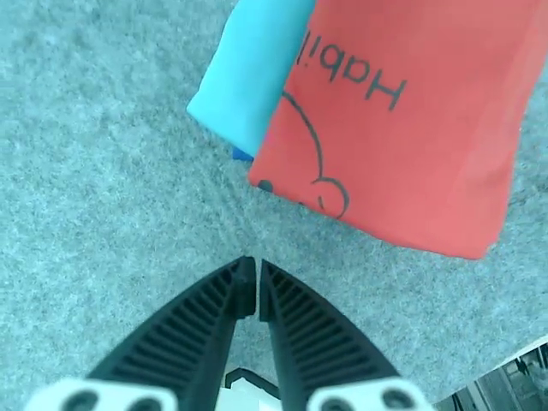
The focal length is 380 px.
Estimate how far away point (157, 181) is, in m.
0.257
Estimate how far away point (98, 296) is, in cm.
26.2
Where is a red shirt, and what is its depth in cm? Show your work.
Location: (402, 128)
Opposite edges: (288, 75), (518, 134)
Size in the image = √((518 - 288)² + (134 - 75)²) = 237 px
Real size ≈ 12.9 cm
Depth = focal length · real size / size in the image = 380 · 12.9 / 237 = 20.7 cm
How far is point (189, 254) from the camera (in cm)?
26.3
